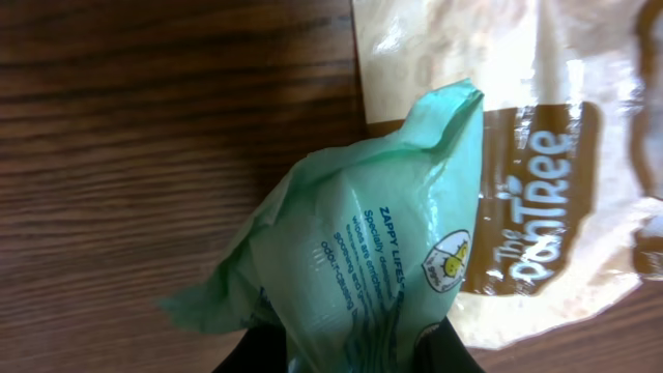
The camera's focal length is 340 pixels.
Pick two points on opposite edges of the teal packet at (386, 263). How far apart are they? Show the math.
True span ≈ 4.7 cm
Edge pixels: (290, 171), (442, 317)
Apparent span = sqrt((442 - 290)^2 + (317 - 171)^2) = 211 px
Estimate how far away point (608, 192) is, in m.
0.144
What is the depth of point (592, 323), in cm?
19.6
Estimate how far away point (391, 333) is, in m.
0.069
